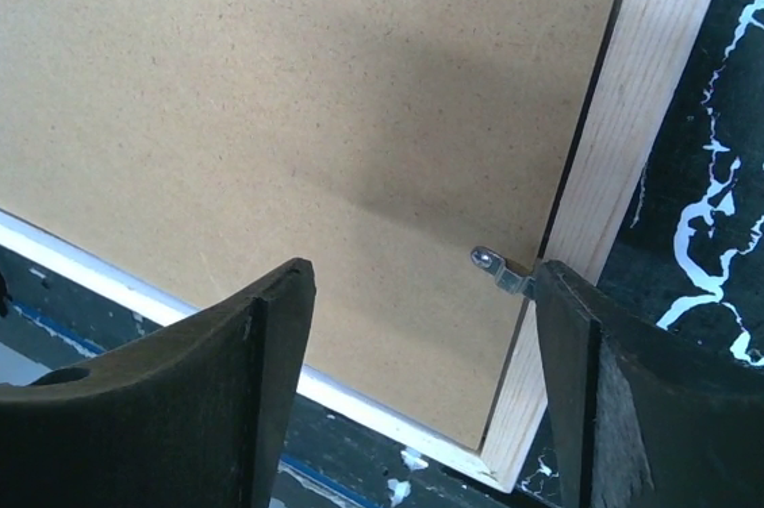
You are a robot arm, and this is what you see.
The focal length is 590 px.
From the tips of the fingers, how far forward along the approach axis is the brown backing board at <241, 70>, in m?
0.057
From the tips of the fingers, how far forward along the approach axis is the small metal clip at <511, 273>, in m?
0.008
